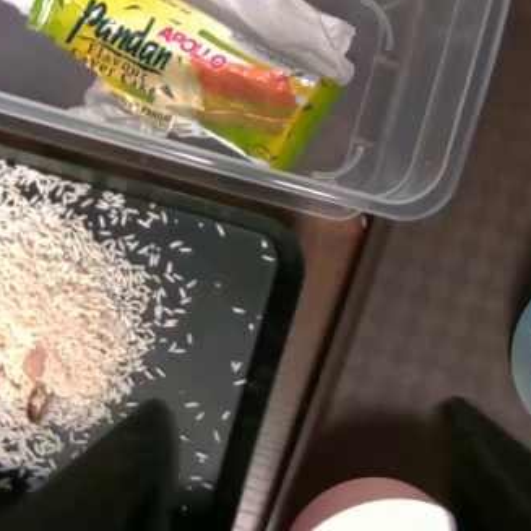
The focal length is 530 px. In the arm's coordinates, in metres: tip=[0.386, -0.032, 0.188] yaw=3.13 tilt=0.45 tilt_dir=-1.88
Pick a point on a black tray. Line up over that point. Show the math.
Black tray: at (257, 288)
Going straight down, the gripper lands at: (247, 292)
Offset right in the picture ~ 0.006 m
Offset up in the picture ~ 0.002 m
Picture right, in the arm's axes = (cos(yaw), sin(yaw)) = (cos(3.13), sin(3.13)) = (-1.000, 0.012)
Picture up, in the arm's axes = (-sin(yaw), cos(yaw)) = (-0.012, -1.000)
Move = offset right * picture right + offset up * picture up = 0.006 * (-1.000, 0.012) + 0.002 * (-0.012, -1.000) = (-0.006, -0.002) m
New position = tip + move = (0.386, -0.032) + (-0.006, -0.002) = (0.380, -0.034) m
Length of the move = sqrt((-0.006)**2 + (-0.002)**2) = 0.006 m
Lined up to begin with (within 0.02 m)? 0.006 < 0.02, so yes
